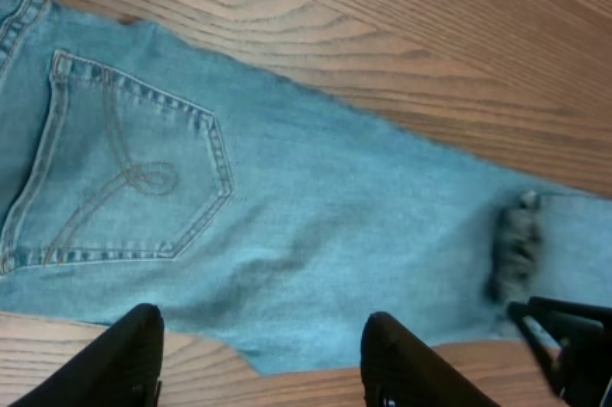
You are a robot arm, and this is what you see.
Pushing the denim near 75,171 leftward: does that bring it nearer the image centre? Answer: No
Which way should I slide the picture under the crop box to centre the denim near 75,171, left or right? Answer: Right
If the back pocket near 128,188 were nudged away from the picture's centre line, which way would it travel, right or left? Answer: Left
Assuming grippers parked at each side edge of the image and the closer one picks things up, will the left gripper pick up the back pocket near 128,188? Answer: Yes
